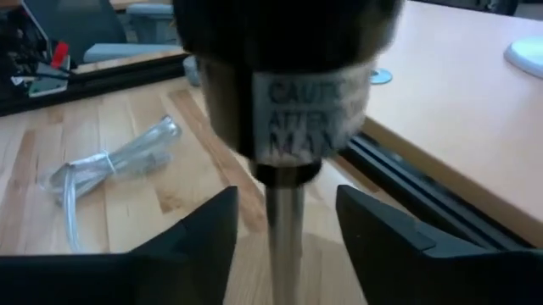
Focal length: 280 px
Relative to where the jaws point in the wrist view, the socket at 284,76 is 5.0 centimeters up.
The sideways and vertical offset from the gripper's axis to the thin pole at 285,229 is 0.6 centimeters to the left and 0.0 centimeters down.
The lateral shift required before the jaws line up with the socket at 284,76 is 0.8 centimeters to the left.
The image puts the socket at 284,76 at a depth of 5.4 centimeters.
